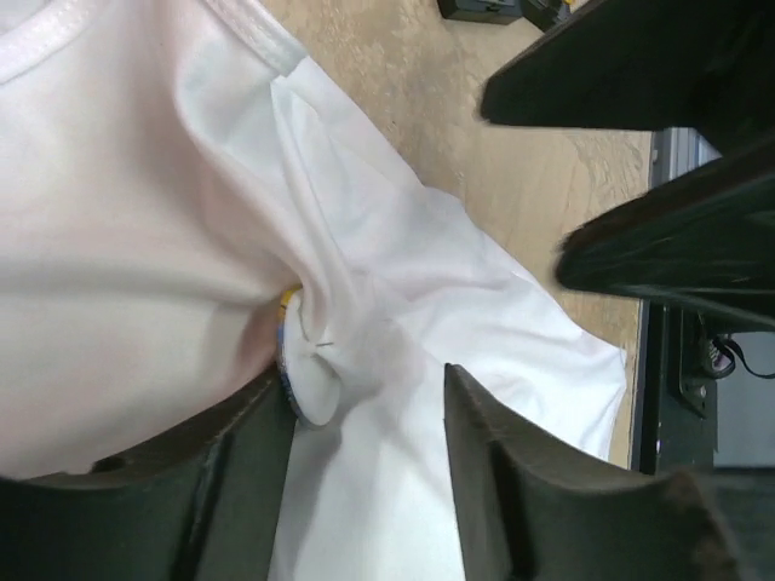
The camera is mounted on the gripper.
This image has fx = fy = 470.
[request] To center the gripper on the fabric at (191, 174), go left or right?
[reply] left
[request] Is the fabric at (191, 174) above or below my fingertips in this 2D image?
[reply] above
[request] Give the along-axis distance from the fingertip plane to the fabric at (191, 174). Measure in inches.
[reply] around 1.2 in
